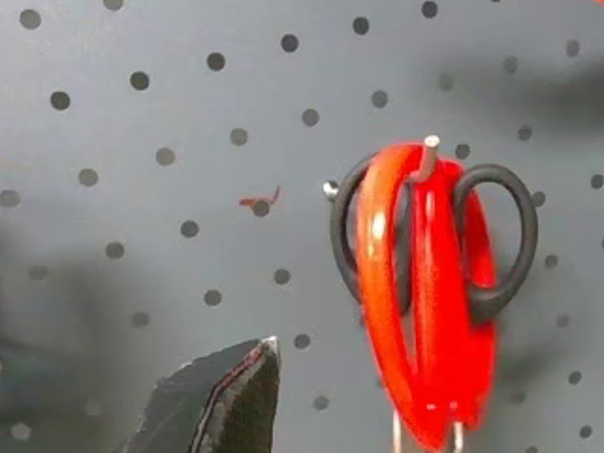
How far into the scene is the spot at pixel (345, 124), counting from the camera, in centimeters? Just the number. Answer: 25.3
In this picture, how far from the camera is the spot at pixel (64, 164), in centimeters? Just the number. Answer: 24.5
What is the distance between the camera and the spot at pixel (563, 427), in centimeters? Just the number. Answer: 27.9
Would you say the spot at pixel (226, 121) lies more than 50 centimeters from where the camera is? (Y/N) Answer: N.
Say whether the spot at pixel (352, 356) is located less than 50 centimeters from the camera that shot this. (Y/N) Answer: Y.
